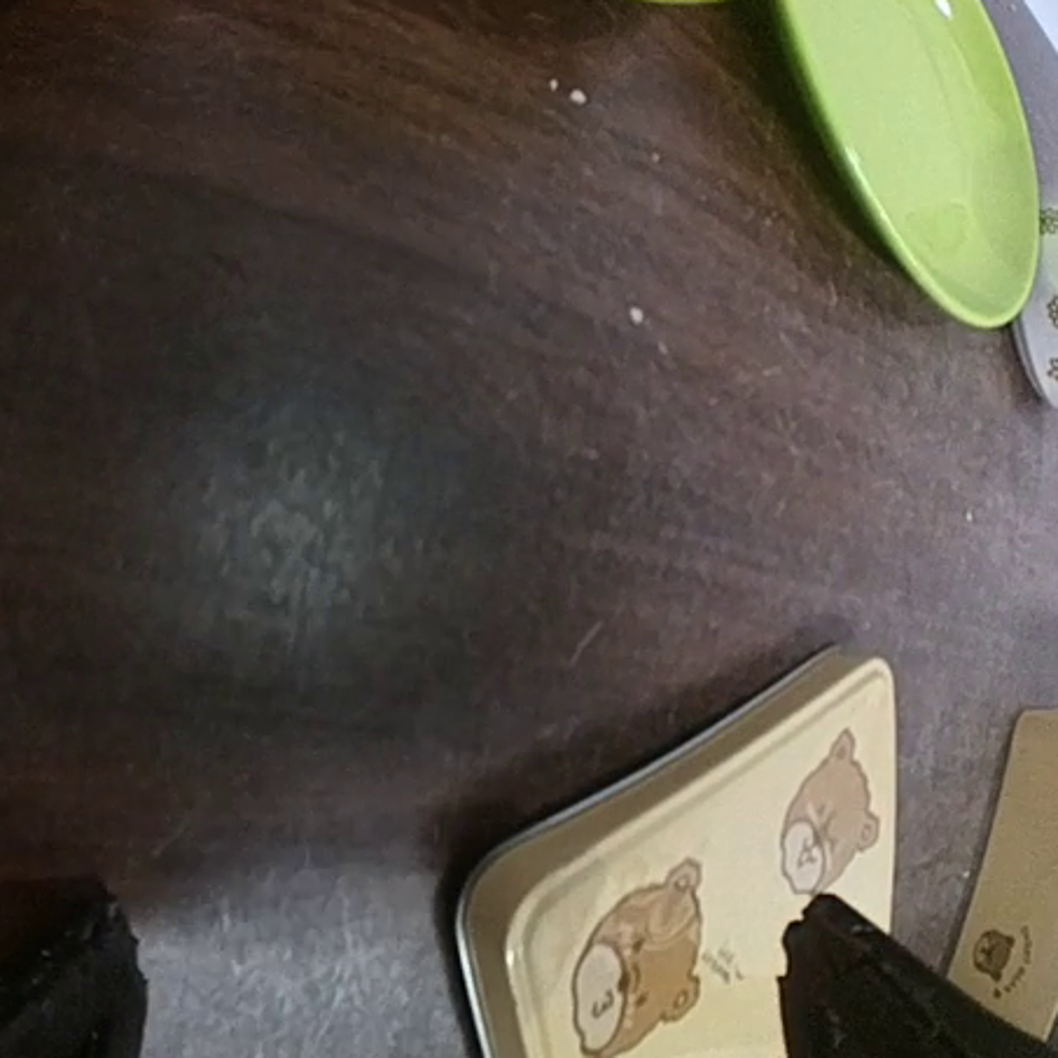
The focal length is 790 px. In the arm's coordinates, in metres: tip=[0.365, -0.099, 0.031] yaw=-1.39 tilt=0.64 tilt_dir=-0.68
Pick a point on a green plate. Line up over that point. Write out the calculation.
Green plate: pixel (898, 54)
Where the gripper would land: (382, 879)
Offset right in the picture ≈ 0.156 m
Offset up in the picture ≈ 0.197 m
Picture right, in the arm's axes = (cos(yaw), sin(yaw)) = (cos(-1.39), sin(-1.39)) = (0.180, -0.984)
Picture up, in the arm's axes = (-sin(yaw), cos(yaw)) = (0.984, 0.180)
Move = offset right × picture right + offset up × picture up = 0.156 × (0.180, -0.984) + 0.197 × (0.984, 0.180) = (0.222, -0.118) m
Goal = tip + move = (0.365, -0.099) + (0.222, -0.118) = (0.587, -0.217) m
Length of the move = √(0.222² + (-0.118)²) = 0.251 m
Lined up before moving (within 0.02 m)? 0.251 ≥ 0.02, so no
